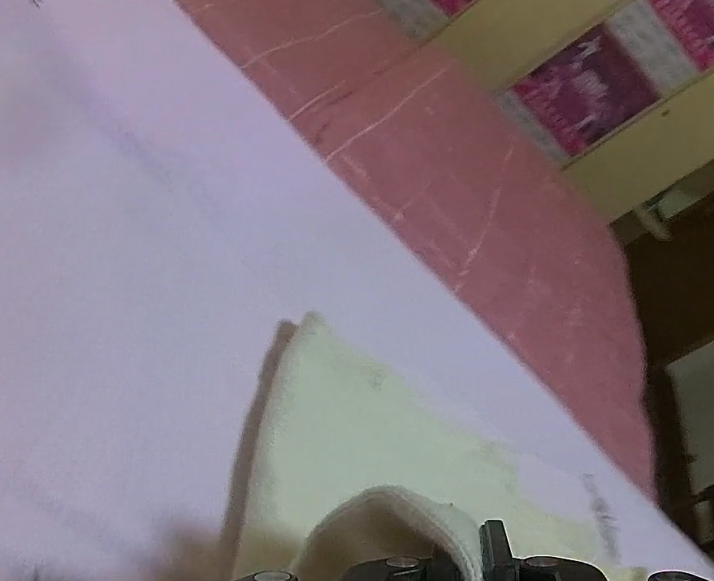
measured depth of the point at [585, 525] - 0.299 m
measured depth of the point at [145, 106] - 0.243 m
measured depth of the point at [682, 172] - 2.167 m
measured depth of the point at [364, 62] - 1.249 m
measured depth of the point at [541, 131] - 2.245 m
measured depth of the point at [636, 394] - 1.249 m
